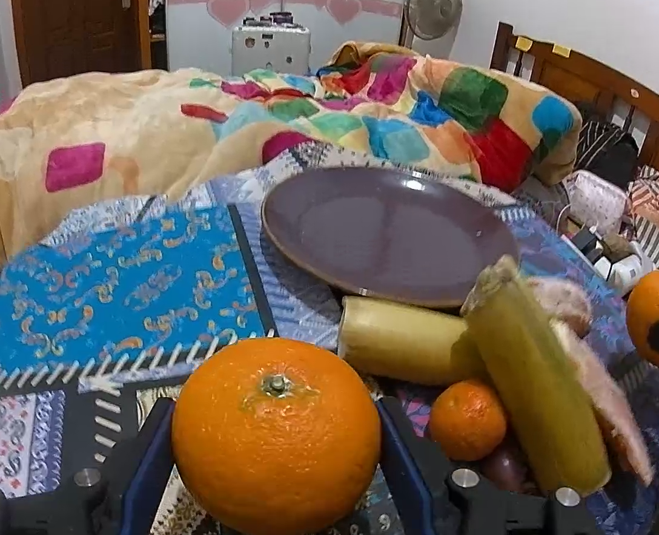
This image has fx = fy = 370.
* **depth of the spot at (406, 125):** 65.1 centimeters
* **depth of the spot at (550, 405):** 12.3 centimeters
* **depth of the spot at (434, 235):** 29.2 centimeters
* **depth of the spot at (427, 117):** 74.6 centimeters
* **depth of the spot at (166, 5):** 143.1 centimeters
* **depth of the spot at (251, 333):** 19.7 centimeters
